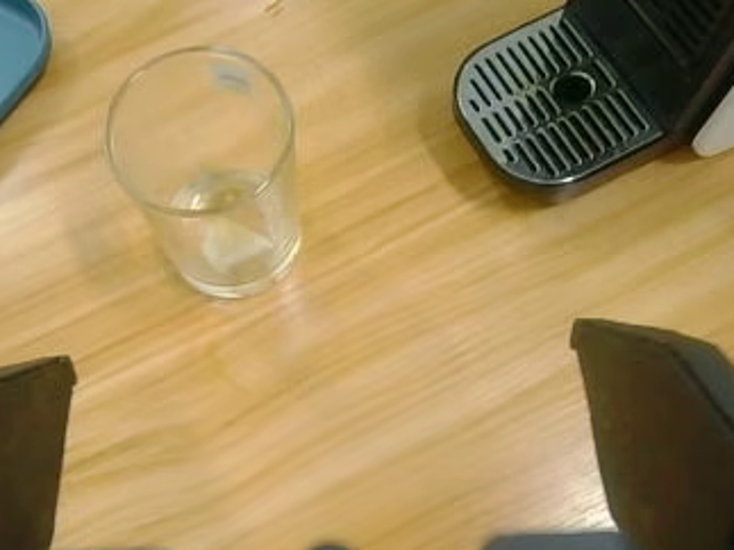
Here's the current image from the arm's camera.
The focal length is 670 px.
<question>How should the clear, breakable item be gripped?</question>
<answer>Gently, by its sides.</answer>
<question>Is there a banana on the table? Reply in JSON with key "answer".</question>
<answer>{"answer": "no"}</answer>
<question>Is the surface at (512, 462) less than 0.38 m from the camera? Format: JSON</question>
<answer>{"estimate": true}</answer>
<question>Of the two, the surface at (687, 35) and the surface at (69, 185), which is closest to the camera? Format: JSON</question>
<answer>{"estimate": "surface at (687, 35)"}</answer>
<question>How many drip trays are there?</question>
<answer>One.</answer>
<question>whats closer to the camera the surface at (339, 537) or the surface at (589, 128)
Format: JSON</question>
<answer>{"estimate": "surface at (339, 537)"}</answer>
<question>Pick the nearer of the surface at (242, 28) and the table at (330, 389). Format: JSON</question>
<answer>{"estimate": "table at (330, 389)"}</answer>
